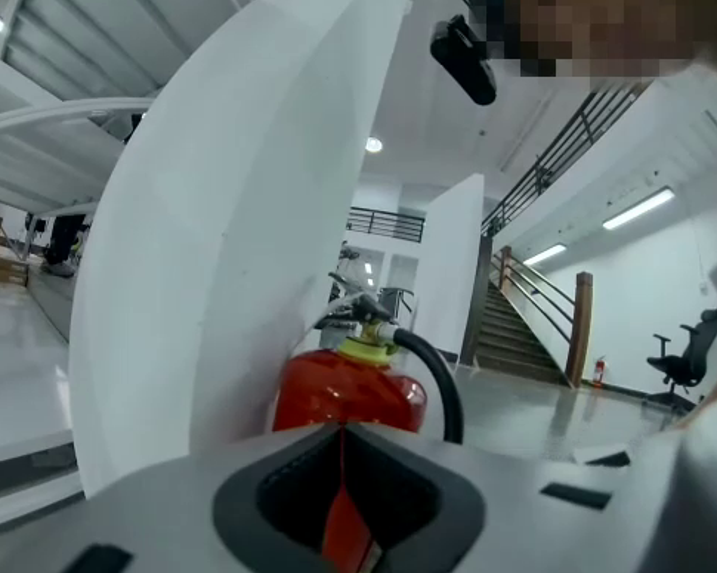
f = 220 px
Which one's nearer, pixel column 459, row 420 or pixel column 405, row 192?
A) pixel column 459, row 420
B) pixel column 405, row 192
A
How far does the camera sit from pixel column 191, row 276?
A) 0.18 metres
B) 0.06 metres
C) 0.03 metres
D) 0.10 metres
D
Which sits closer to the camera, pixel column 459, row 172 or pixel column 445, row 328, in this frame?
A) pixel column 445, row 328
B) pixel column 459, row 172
A
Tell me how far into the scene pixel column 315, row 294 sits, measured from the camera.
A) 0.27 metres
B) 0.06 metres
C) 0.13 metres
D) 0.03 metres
A
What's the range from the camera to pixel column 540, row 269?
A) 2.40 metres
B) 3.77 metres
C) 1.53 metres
B
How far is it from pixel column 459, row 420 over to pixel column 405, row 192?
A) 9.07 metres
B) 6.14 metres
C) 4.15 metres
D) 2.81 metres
B
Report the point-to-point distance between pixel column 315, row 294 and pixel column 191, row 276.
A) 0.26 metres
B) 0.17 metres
B
